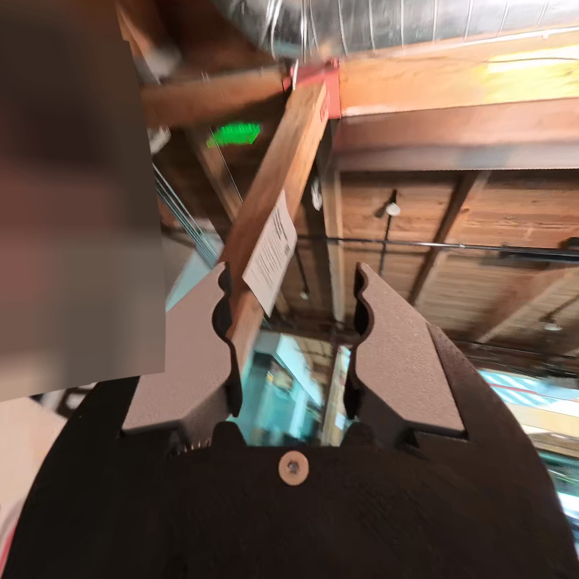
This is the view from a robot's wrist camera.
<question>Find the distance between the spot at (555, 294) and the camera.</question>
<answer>About 344cm.</answer>
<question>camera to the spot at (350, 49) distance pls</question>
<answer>118cm or so.</answer>
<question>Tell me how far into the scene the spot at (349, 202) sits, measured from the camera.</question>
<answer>About 297cm.</answer>
